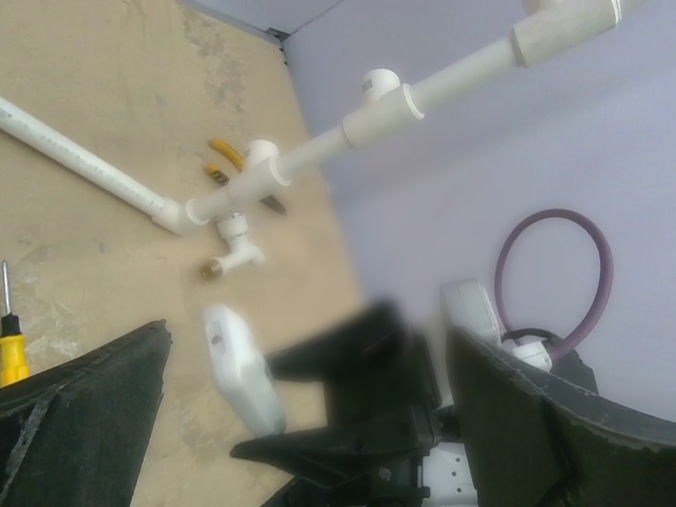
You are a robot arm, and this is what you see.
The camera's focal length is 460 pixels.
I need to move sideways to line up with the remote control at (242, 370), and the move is 36 mm to the left.
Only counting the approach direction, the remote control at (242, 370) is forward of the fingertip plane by 25 mm.
